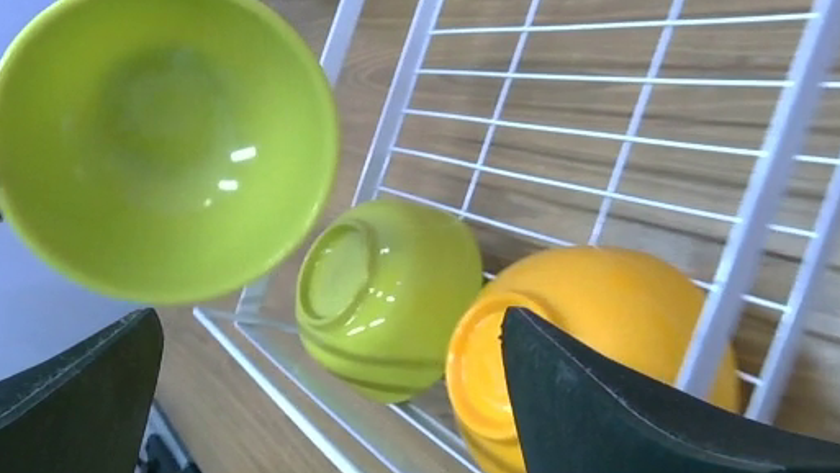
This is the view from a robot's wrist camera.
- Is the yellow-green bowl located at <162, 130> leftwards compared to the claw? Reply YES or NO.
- YES
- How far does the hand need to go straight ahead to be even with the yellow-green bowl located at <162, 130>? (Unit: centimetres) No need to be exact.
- 10 centimetres
